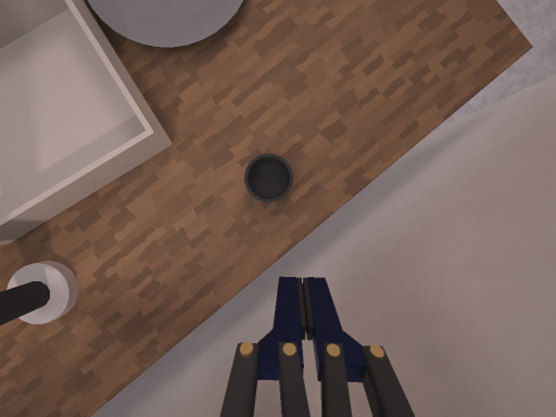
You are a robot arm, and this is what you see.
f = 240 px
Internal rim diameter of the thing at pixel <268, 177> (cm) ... 6.2
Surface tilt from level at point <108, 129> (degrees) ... 0
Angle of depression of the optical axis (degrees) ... 89
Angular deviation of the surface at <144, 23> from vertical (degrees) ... 72
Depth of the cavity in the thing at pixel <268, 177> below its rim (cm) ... 2.8
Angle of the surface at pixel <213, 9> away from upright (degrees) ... 72
